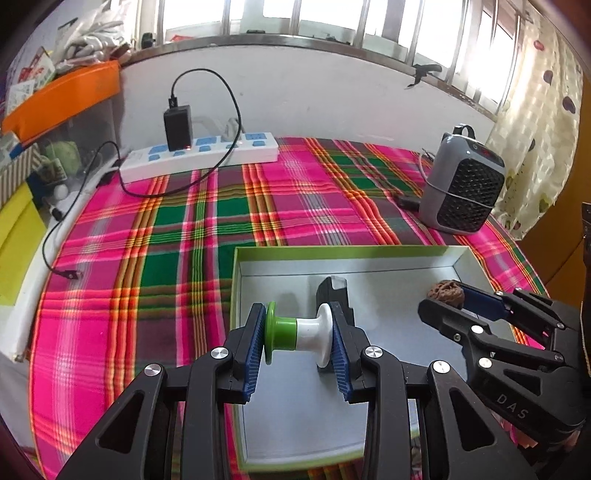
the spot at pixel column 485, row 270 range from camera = 22.8 centimetres.
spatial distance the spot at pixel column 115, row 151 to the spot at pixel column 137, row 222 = 30.2 centimetres.
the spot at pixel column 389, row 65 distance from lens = 34.6 centimetres.
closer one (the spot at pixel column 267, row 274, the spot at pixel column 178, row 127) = The spot at pixel column 267, row 274.
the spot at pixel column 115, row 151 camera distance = 34.2 centimetres.
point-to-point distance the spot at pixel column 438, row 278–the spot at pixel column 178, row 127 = 38.7 centimetres.
